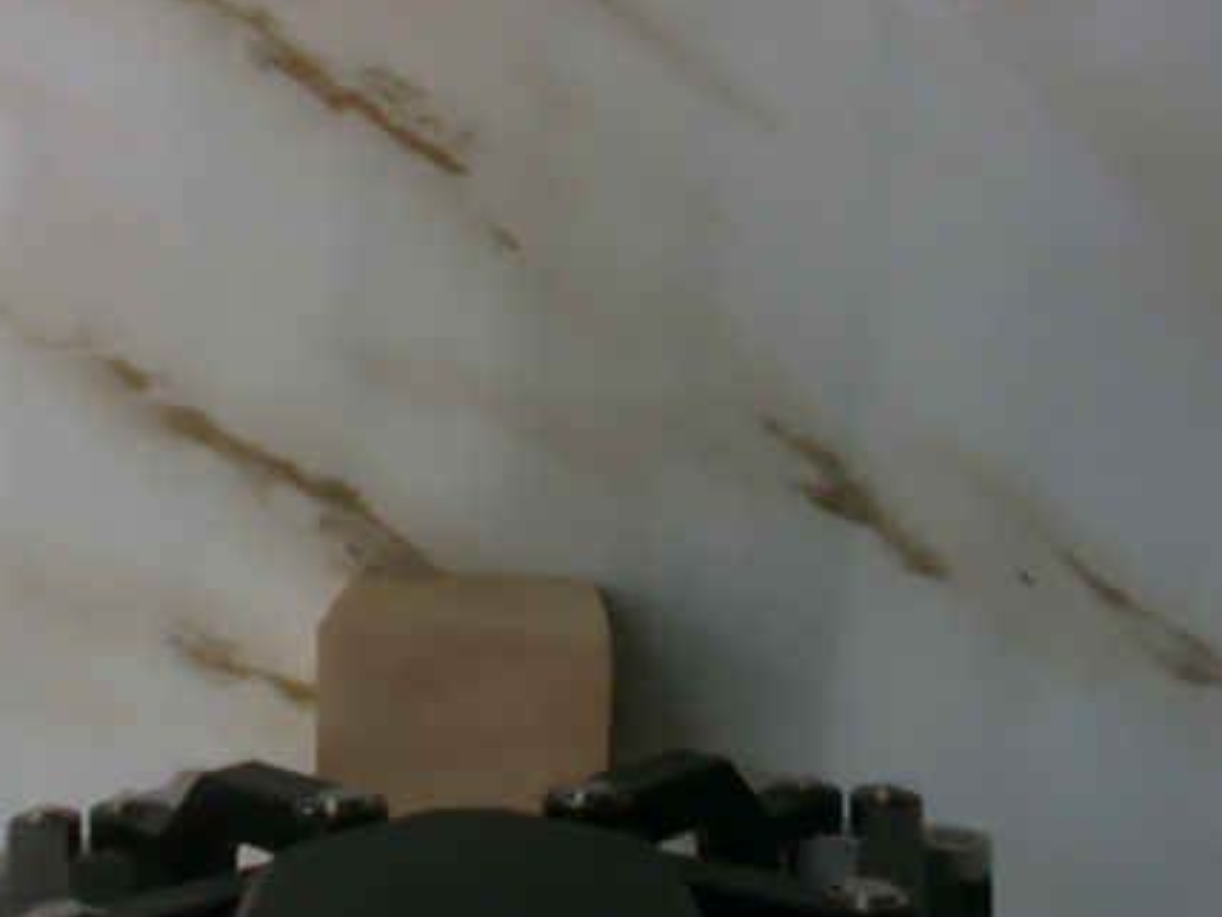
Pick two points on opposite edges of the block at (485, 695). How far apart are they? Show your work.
Real span ≈ 5.8 cm
Endpoints: (318, 695), (609, 695)
Span in pixels = 609 - 318 = 291 px
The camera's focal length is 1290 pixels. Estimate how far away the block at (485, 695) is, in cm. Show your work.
Distance from the camera = focal length · real span / span in pixels = 1290 · 5.8 / 291 = 25.7 cm
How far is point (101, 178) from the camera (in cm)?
30.9
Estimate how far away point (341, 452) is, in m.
0.31
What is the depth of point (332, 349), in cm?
31.1
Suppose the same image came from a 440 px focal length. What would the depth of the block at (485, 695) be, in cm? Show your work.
Distance from the camera = focal length · real span / span in pixels = 440 · 5.8 / 291 = 8.8 cm
